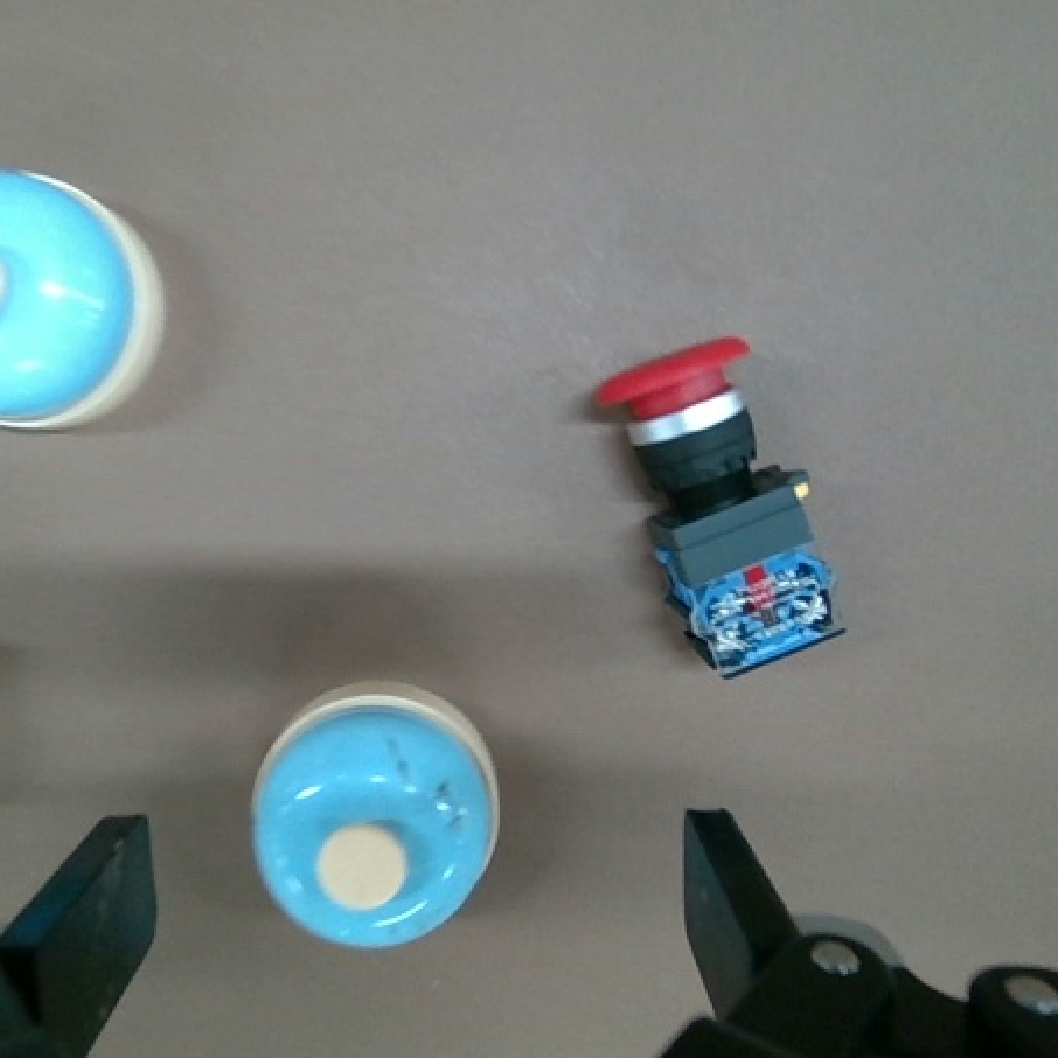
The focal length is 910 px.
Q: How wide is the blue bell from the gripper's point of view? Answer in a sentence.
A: The real-world width of the blue bell is close to 6.0 cm.
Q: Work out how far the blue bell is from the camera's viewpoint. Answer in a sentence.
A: The z-distance from the camera to the blue bell is 20.8 cm.
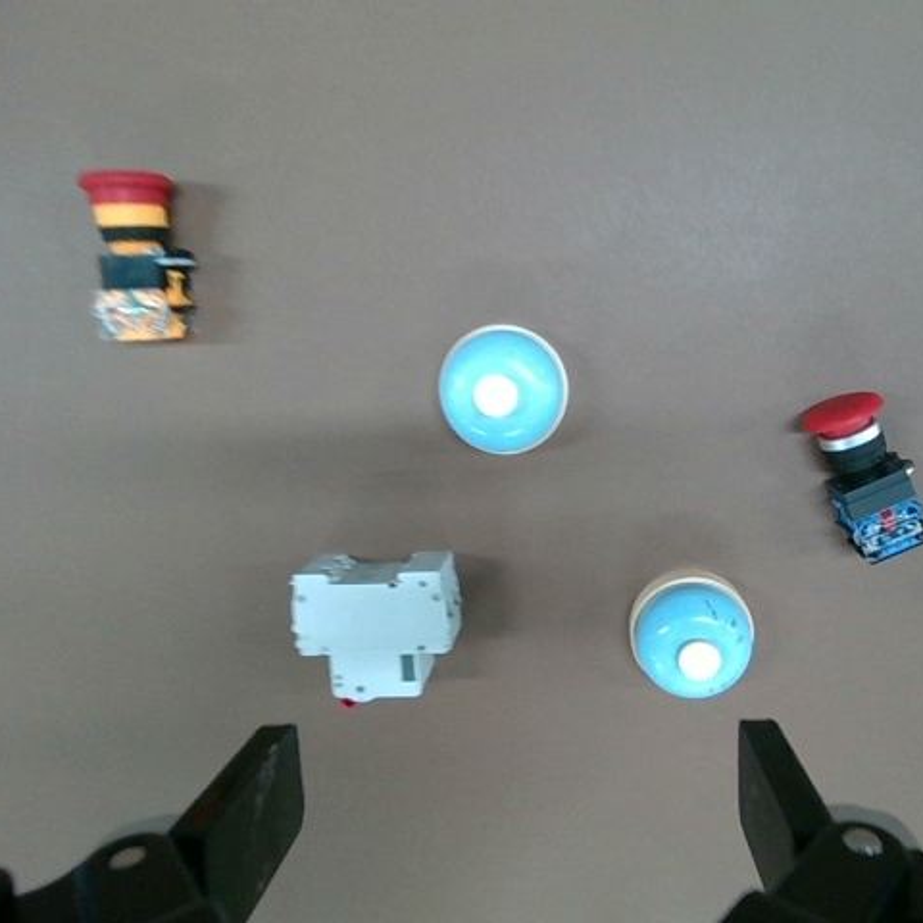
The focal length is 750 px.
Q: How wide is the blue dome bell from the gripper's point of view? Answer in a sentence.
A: The real-world width of the blue dome bell is close to 6.2 cm.
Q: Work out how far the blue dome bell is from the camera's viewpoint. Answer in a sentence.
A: The z-distance from the camera to the blue dome bell is 36.1 cm.
